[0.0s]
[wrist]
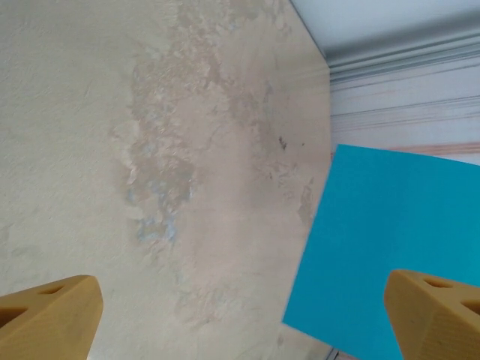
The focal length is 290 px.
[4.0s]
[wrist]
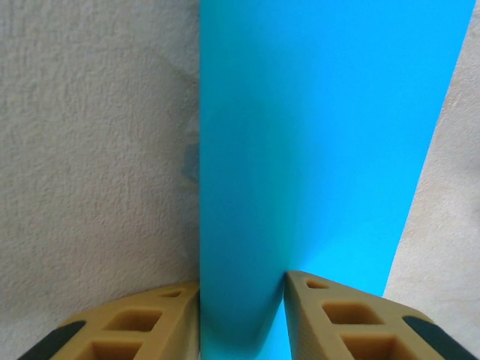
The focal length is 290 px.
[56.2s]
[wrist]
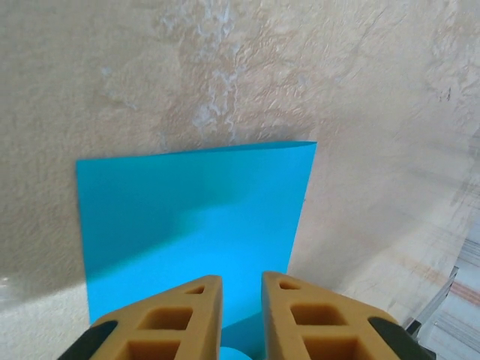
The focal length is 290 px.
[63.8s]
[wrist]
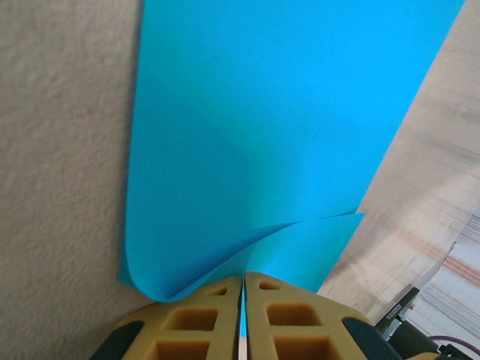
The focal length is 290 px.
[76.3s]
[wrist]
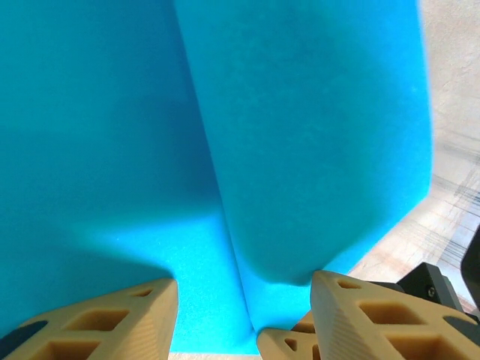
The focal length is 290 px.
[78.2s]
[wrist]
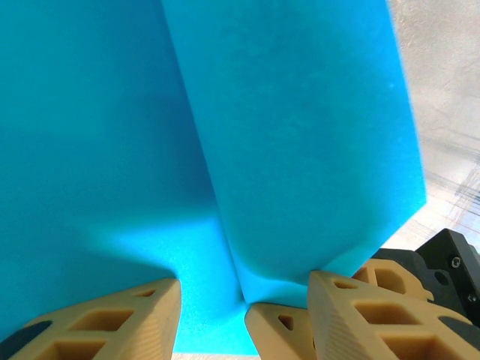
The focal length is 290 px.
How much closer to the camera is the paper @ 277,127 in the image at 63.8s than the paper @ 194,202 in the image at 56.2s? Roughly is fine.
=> 4 cm
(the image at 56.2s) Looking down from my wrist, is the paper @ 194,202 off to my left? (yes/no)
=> yes
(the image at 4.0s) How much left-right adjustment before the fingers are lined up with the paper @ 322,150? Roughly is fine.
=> right by 2 cm
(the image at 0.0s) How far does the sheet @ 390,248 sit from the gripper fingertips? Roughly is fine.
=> 21 cm
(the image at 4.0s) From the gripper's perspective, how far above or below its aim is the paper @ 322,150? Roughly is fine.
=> up by 4 cm
